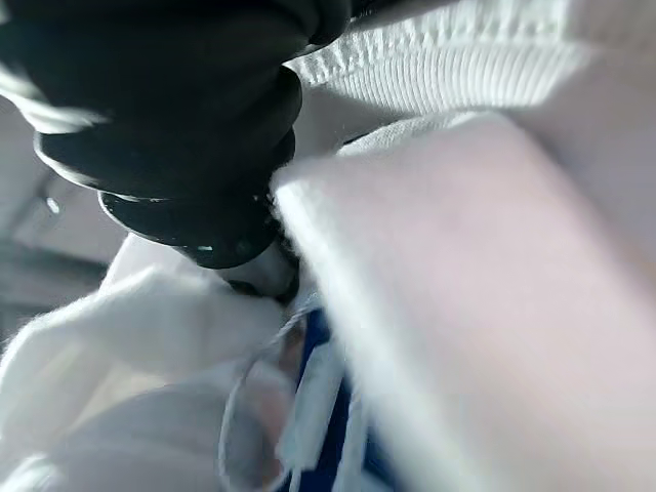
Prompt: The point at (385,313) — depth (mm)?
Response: Approximately 65mm

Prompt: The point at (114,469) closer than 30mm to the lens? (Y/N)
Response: N

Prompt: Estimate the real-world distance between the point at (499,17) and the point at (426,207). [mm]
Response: Approximately 43mm

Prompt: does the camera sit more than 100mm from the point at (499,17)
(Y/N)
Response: N

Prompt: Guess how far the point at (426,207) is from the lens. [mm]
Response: Approximately 71mm

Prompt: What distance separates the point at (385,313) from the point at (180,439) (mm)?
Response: Approximately 53mm

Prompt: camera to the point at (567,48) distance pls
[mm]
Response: Approximately 68mm

